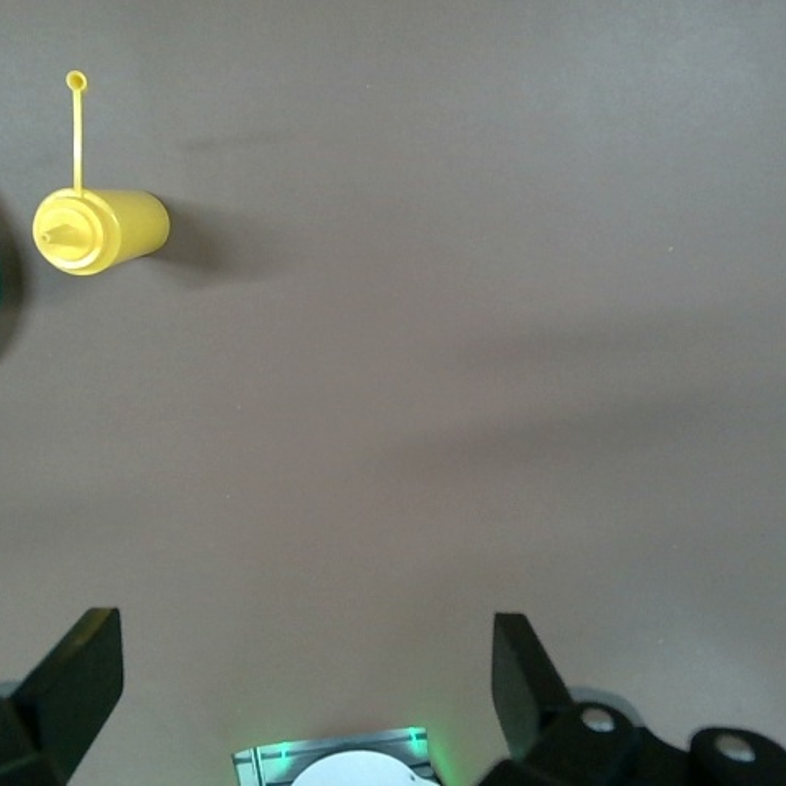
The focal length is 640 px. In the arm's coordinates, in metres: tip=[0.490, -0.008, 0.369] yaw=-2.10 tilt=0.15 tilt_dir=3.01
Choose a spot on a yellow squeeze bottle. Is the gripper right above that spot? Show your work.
Yellow squeeze bottle: pixel (85, 230)
Where the gripper would land: (309, 353)
Gap right in the image ≈ -0.119 m
Gap up in the image ≈ 0.101 m
Image right, in the arm's axes = (cos(yaw), sin(yaw)) = (cos(-2.10), sin(-2.10)) = (-0.505, -0.863)
Image up, in the arm's axes = (-sin(yaw), cos(yaw)) = (0.863, -0.505)
Move = gap right × image right + gap up × image up = -0.119 × (-0.505, -0.863) + 0.101 × (0.863, -0.505) = (0.147, 0.052) m
Target = tip + move = (0.490, -0.008) + (0.147, 0.052) = (0.637, 0.044) m
Length of the move = √(0.147² + 0.052²) = 0.156 m
Lined up (within 0.02 m)? 0.156 ≥ 0.02, so no
